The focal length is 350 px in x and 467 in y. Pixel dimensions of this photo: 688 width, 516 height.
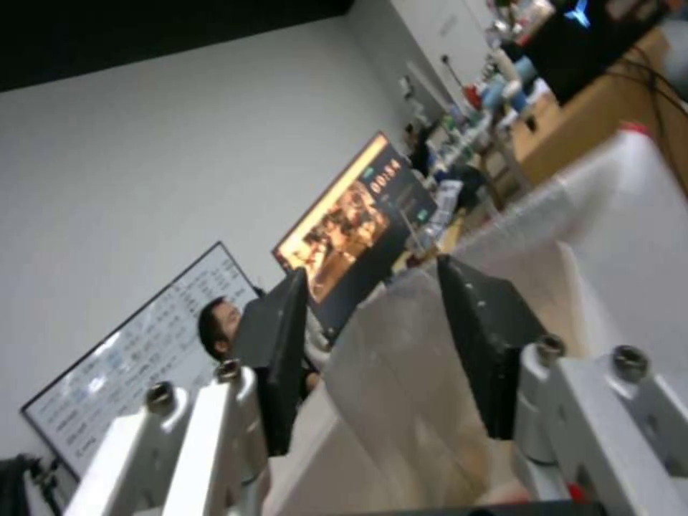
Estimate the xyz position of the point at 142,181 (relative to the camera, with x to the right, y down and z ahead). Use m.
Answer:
(-1.654, -0.496, 2.876)

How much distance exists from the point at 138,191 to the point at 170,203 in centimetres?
24.0

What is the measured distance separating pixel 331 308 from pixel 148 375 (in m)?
1.491

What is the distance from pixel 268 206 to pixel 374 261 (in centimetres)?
231.8

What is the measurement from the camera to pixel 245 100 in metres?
3.871

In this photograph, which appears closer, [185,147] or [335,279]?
[335,279]

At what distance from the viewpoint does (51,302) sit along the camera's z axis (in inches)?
88.29

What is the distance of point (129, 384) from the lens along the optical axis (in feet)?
7.010

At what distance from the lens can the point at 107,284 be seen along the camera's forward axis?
2462mm

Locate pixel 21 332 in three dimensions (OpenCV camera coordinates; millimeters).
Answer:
(-1934, 319, 2099)

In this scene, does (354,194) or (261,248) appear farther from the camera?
(261,248)

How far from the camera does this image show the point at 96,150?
2750mm

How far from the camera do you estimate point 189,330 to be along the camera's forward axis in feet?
8.026

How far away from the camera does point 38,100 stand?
260.5 centimetres

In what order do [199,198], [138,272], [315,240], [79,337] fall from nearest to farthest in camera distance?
1. [315,240]
2. [79,337]
3. [138,272]
4. [199,198]

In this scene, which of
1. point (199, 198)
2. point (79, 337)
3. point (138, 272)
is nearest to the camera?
point (79, 337)

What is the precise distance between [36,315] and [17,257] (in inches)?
12.72

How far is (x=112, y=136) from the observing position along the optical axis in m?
2.864

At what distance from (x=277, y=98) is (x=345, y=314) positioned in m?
3.279

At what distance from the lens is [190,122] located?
3.363 m

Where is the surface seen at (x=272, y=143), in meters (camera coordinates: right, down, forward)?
(-0.780, -0.980, 3.882)

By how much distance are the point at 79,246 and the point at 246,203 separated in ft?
4.449

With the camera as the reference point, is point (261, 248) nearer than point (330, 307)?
No
